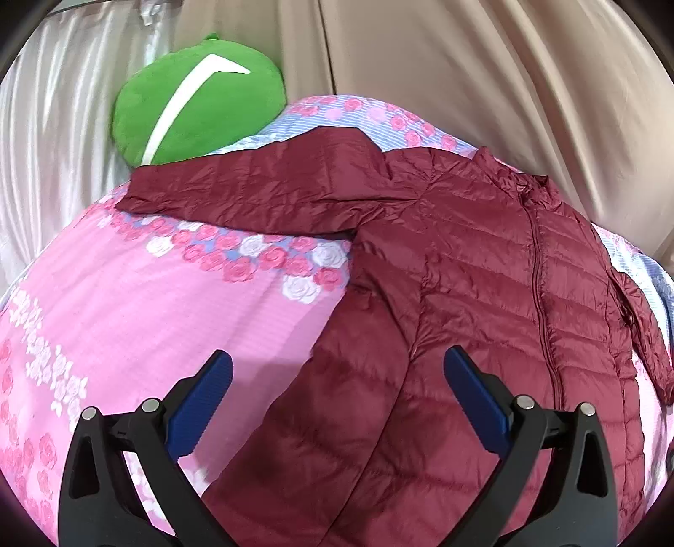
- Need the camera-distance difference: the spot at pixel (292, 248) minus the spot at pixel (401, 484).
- 168 mm
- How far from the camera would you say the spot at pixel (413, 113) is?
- 374 mm
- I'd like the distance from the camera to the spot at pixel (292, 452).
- 134 mm
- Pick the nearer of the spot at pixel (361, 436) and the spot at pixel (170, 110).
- The spot at pixel (361, 436)
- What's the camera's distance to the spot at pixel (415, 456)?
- 134 mm
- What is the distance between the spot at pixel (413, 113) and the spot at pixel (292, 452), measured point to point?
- 485 mm
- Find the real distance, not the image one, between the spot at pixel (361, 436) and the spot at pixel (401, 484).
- 45 mm
